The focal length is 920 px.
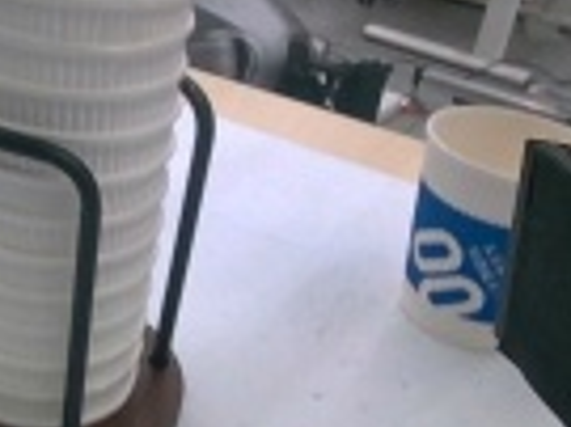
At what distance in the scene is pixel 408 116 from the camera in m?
2.43

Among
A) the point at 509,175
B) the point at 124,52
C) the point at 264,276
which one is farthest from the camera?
the point at 264,276

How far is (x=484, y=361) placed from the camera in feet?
1.45

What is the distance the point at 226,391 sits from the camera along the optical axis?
381 millimetres

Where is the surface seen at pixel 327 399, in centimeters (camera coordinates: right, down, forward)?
(1.5, 7.6, 39.3)

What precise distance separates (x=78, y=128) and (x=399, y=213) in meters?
0.31

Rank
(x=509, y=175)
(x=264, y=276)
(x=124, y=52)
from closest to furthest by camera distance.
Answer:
(x=124, y=52)
(x=509, y=175)
(x=264, y=276)

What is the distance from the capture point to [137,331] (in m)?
0.33

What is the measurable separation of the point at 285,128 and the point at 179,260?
31.5cm

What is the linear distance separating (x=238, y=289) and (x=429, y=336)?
89 millimetres

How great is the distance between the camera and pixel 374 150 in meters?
0.64

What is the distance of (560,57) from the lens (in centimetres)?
305.2

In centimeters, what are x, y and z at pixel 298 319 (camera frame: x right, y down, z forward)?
(0.4, 4.9, 43.8)

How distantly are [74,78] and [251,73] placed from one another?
1.79 meters

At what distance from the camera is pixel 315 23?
9.877 ft

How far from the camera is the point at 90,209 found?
0.869ft

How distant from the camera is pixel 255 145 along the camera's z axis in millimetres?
594

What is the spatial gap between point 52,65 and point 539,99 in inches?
100.15

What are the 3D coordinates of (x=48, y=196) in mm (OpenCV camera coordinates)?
(-72, -5, 273)

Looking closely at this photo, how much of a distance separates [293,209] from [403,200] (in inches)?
2.85

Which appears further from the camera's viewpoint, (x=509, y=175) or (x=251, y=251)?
(x=251, y=251)
